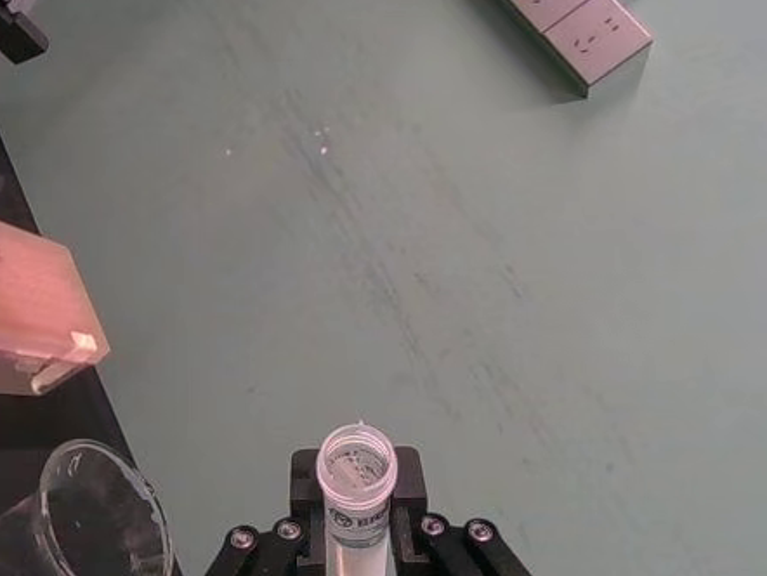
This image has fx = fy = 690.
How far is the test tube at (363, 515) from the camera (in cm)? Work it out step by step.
Actual span ~ 1.3 cm
Edge pixels: (325, 515), (387, 515)
Apparent span = 387 - 325 = 62 px
Depth = focal length * actual span / apparent span = 690 * 1.3 / 62 = 14.5 cm
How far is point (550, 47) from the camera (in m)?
0.78
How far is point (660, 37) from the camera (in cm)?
76.7
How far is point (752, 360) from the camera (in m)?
0.67
